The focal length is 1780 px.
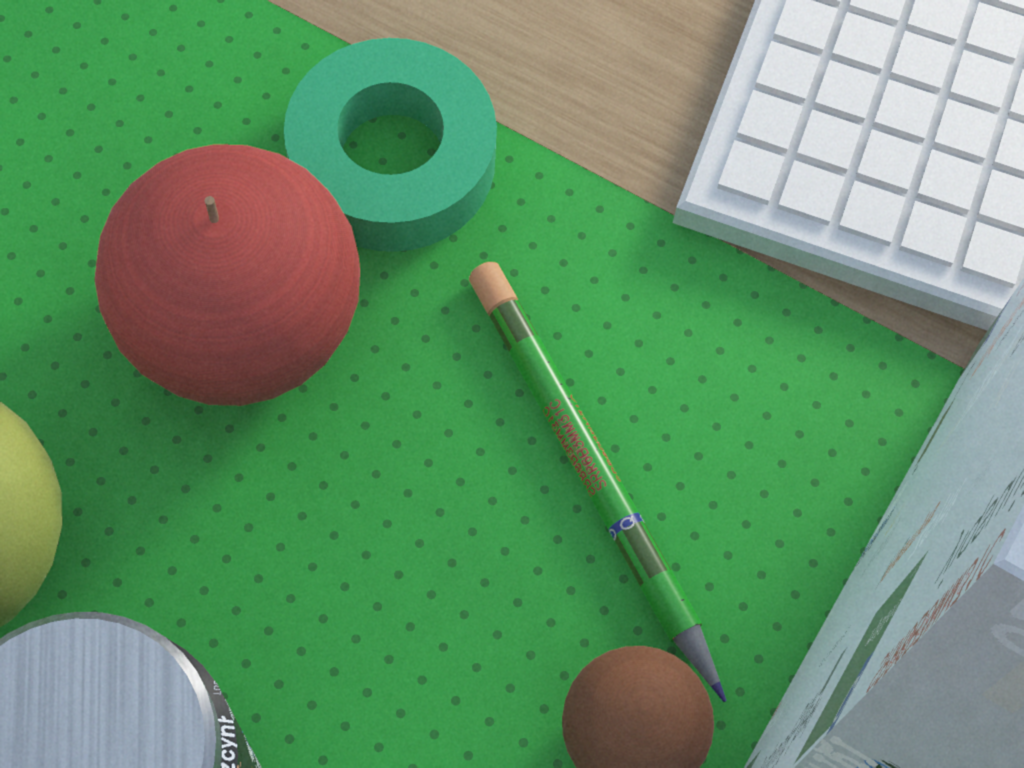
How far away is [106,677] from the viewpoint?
364 millimetres

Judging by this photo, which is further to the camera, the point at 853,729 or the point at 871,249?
the point at 871,249

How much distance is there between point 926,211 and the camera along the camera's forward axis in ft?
1.747

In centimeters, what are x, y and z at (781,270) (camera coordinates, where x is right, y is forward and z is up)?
(8.2, 54.2, 3.5)

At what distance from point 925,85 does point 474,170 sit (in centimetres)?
14.3

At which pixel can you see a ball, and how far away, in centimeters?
(637, 712), 44.9 centimeters

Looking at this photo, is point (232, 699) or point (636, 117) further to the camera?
point (636, 117)

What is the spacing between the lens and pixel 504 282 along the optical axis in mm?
528

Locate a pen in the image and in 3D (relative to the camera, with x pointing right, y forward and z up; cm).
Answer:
(594, 470), at (2.3, 50.6, -2.5)

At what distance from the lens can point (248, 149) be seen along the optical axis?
0.489 metres

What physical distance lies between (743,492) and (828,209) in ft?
0.293

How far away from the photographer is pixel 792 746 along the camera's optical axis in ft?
1.136

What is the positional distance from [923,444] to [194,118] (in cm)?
24.4

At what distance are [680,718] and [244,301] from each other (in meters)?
0.155

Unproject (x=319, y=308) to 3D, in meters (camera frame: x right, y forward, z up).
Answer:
(-0.052, 0.478, 0.020)

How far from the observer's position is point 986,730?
0.243 metres

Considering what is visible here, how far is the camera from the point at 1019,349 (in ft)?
1.144

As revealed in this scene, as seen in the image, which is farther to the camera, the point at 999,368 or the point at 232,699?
the point at 232,699

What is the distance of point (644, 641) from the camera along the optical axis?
0.497 meters
